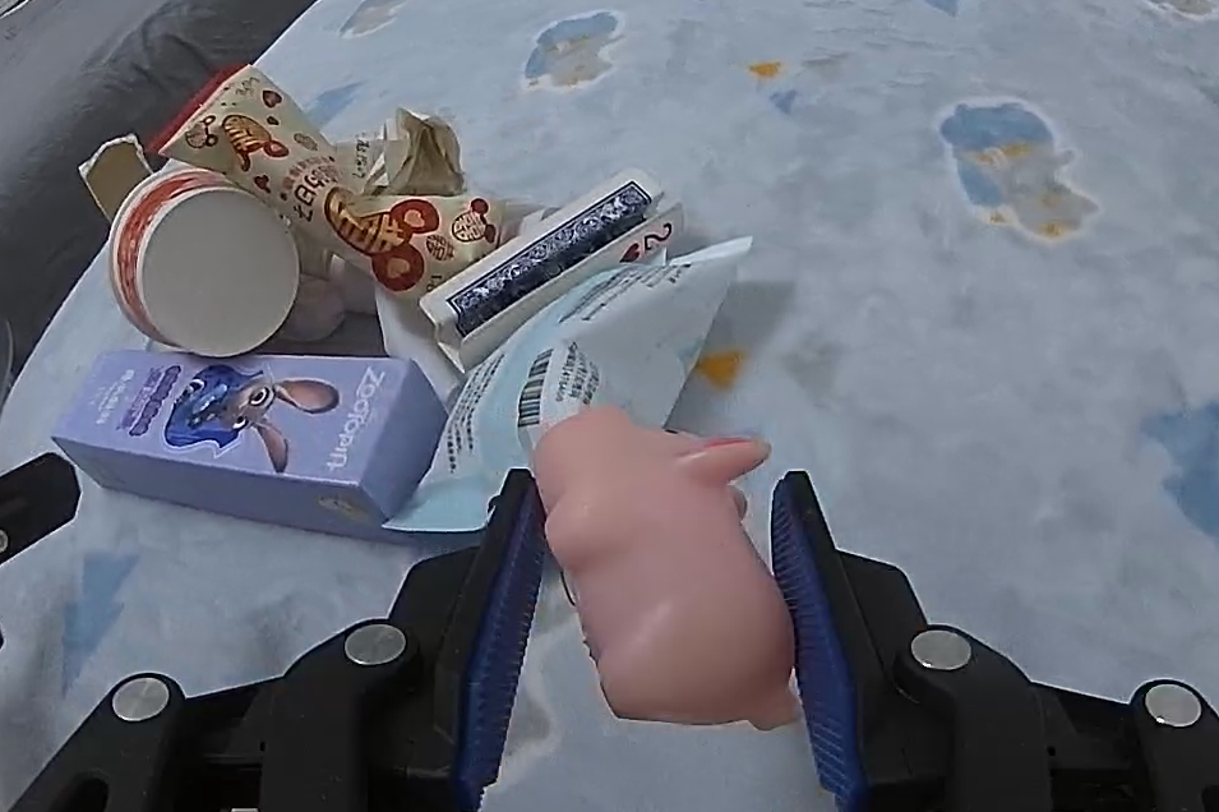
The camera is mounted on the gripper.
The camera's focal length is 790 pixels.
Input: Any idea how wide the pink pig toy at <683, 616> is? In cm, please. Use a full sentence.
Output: The real width of the pink pig toy at <683, 616> is roughly 2.4 cm.
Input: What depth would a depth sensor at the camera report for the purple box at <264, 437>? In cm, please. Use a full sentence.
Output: The range from the camera to the purple box at <264, 437> is 20.3 cm.
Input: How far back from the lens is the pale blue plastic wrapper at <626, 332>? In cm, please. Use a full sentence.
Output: The estimated depth of the pale blue plastic wrapper at <626, 332> from the camera is 20.2 cm.
